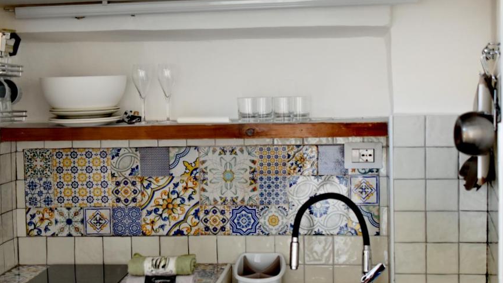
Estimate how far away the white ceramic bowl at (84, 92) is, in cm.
283.2
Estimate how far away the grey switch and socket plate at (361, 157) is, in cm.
295.9
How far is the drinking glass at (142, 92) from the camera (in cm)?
287.9
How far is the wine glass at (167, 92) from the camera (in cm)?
289.6
